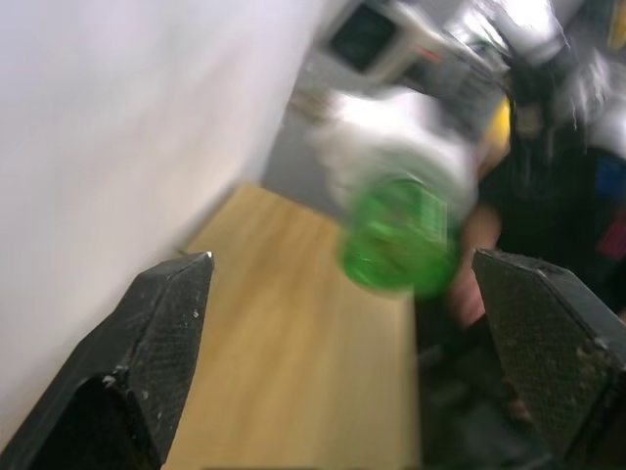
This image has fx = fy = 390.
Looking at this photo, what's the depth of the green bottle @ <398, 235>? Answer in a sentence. Along the camera's viewing axis, the green bottle @ <398, 235> is 6.6 inches out.
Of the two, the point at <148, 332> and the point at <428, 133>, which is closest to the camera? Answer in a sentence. Depth-wise, of the point at <148, 332> and the point at <428, 133>, the nearer is the point at <148, 332>.
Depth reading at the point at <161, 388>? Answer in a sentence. Along the camera's viewing axis, the point at <161, 388> is 2.7 inches out.
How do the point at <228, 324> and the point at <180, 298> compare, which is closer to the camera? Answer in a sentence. Weighing the point at <228, 324> against the point at <180, 298> for camera distance, the nearer is the point at <180, 298>.
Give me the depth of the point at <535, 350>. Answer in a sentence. The point at <535, 350> is at a depth of 2.9 inches.
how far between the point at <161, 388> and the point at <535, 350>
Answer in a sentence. The actual distance between the point at <161, 388> and the point at <535, 350> is close to 2.8 inches.
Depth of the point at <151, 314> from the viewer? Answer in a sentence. Seen from the camera, the point at <151, 314> lies at a depth of 2.6 inches.
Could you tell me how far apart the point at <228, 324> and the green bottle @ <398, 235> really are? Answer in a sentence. Going straight from the point at <228, 324> to the green bottle @ <398, 235> covers 10.0 inches.
